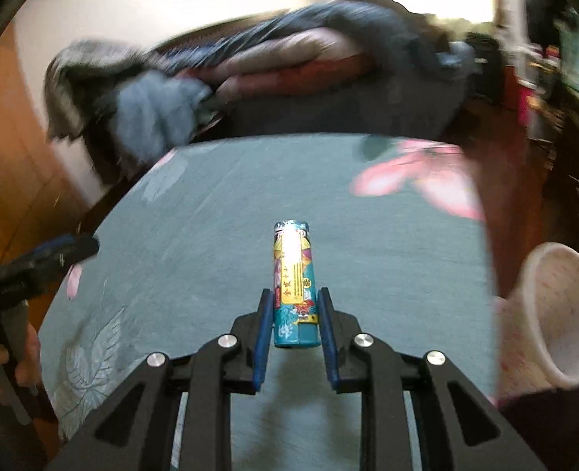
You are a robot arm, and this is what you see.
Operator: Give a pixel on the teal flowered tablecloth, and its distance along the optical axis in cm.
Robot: (203, 230), 25.7 cm
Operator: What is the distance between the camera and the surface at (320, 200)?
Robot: 24.2 cm
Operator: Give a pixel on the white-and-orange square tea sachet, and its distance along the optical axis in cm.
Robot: not in frame
